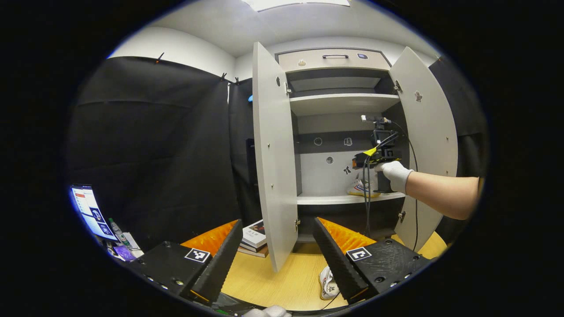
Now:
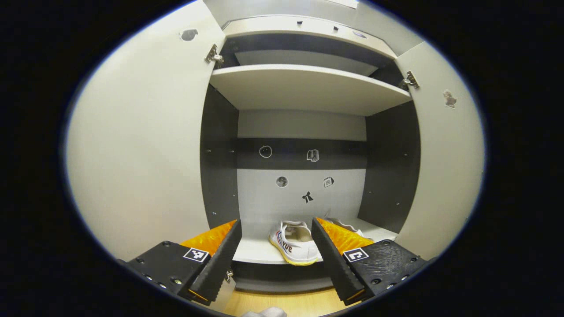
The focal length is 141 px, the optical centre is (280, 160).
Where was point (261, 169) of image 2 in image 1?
[316, 153]
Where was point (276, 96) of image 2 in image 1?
[321, 105]
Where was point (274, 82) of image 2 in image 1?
[321, 98]
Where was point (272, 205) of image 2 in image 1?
[324, 179]
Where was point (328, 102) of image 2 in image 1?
[353, 106]
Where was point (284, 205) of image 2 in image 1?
[332, 178]
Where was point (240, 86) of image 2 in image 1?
[301, 101]
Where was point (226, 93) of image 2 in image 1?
[291, 105]
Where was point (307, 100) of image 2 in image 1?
[340, 106]
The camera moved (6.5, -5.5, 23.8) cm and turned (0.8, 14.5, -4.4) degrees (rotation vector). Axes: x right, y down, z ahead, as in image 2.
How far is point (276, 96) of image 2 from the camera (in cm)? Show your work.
Same point in image 1: (321, 105)
Lens distortion: too large to triangulate
Depth ≈ 34.4 cm
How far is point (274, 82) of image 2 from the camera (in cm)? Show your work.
Same point in image 1: (321, 98)
Lens distortion: too large to triangulate
Depth ≈ 26.2 cm
